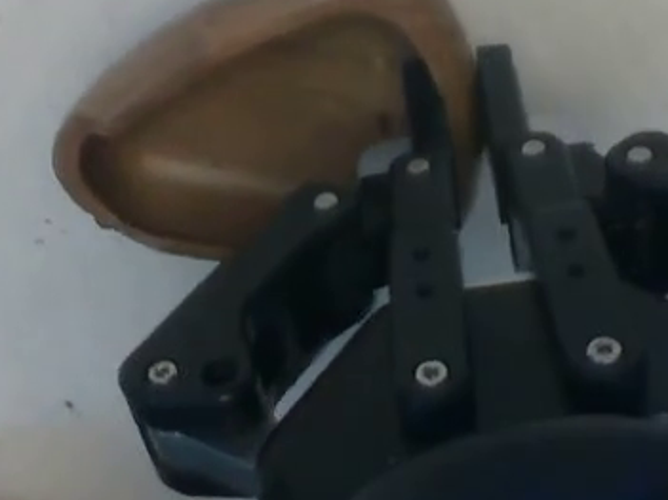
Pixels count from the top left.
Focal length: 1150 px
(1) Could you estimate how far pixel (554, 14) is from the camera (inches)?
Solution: I'd say 10.9in.
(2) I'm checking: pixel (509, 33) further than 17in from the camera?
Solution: No
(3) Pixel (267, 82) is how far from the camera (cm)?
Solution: Close to 24.3cm.
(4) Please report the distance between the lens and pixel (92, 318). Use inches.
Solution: Its depth is about 12.8in.
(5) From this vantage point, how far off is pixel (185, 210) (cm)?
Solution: 25.6cm.
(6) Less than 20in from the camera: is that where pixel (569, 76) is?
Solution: Yes
